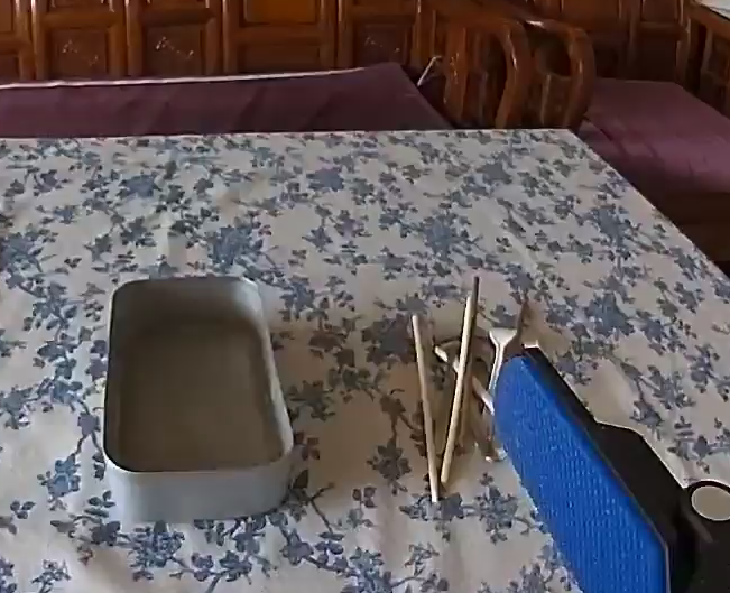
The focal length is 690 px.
Prompt: Give the 3D distance separating the spot at (306, 371) and the spot at (396, 128).
Response: Approximately 80.9 centimetres.

Prompt: Between the spot at (331, 473) and the spot at (42, 561), what's closest to the camera?
Response: The spot at (42, 561).

Prompt: What distance is the spot at (396, 128) from the camera at?
Response: Approximately 128.1 centimetres.

